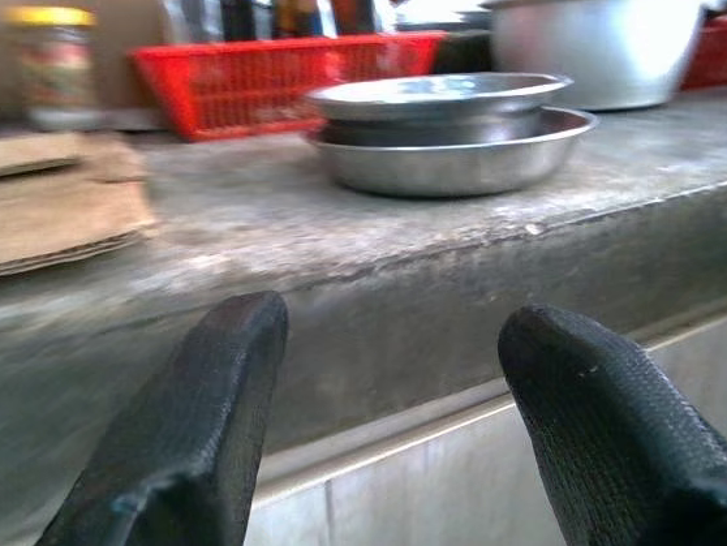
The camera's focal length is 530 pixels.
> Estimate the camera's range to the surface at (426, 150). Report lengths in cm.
24.4 cm
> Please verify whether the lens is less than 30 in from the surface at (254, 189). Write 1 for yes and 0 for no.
1
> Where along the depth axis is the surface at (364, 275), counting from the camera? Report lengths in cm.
20.3 cm
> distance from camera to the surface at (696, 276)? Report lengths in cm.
30.0 cm
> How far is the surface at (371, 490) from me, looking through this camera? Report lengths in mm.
248 mm
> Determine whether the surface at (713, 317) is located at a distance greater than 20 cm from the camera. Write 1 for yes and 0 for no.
1
